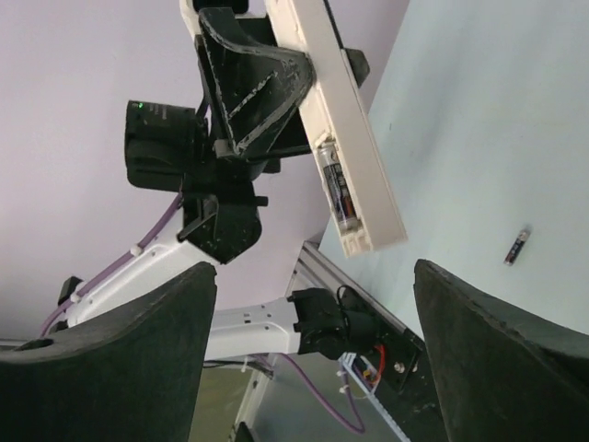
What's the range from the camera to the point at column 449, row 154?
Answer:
Measured from the camera, the point at column 449, row 154 is 563 millimetres away.
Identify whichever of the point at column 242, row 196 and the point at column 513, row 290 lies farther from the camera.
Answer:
Measured from the camera, the farther of the point at column 242, row 196 and the point at column 513, row 290 is the point at column 513, row 290.
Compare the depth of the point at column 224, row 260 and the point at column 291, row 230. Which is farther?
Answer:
Ranking the point at column 224, row 260 and the point at column 291, row 230 by depth, the farther comes out as the point at column 291, row 230.
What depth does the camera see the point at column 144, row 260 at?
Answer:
The z-distance from the camera to the point at column 144, row 260 is 400 millimetres.
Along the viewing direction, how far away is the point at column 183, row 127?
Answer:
The depth of the point at column 183, row 127 is 319 millimetres.
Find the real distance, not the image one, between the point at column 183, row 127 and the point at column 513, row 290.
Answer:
The 3D distance between the point at column 183, row 127 and the point at column 513, row 290 comes to 385 millimetres.
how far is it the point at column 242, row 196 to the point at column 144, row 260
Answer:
Going straight from the point at column 242, row 196 to the point at column 144, row 260 covers 126 millimetres.
